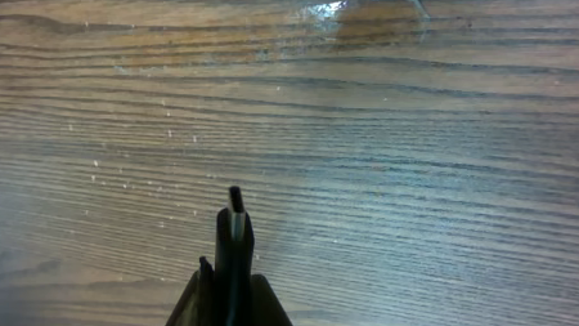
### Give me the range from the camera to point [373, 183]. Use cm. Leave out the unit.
17.8

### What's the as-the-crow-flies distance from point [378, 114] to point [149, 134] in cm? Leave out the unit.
10.6

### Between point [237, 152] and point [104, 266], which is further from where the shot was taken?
point [104, 266]

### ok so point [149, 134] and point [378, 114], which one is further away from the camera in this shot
point [149, 134]

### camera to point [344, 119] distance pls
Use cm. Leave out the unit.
16.7

